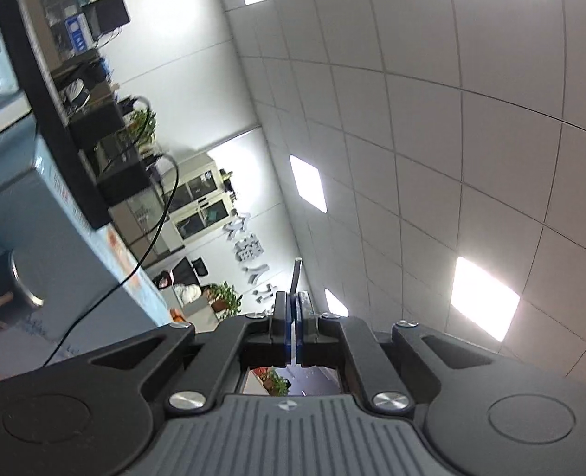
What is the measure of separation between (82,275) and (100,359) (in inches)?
14.07

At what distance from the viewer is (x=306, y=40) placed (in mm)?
2568

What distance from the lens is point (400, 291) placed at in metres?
3.390

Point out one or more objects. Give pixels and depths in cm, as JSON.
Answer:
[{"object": "white tiled ceiling", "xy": [450, 123], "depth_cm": 185.1}]

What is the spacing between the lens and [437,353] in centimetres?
8.3

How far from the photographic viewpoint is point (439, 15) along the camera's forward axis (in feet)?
4.787

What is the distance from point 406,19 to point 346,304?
387.5 cm

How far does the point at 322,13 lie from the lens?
7.276 ft

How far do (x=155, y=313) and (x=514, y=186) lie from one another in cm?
189.7

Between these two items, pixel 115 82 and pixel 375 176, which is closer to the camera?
pixel 375 176

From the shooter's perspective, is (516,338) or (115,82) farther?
(115,82)

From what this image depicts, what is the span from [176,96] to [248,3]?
4.468ft

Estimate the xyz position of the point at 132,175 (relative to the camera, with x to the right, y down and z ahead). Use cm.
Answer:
(-20.2, -7.7, 40.0)

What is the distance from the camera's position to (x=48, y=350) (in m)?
0.386

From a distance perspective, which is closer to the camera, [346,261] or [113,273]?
[113,273]

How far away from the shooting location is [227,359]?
0.250 feet

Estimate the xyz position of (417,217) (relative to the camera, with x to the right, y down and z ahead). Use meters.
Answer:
(0.980, -0.151, 2.613)

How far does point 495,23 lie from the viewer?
1.212 metres
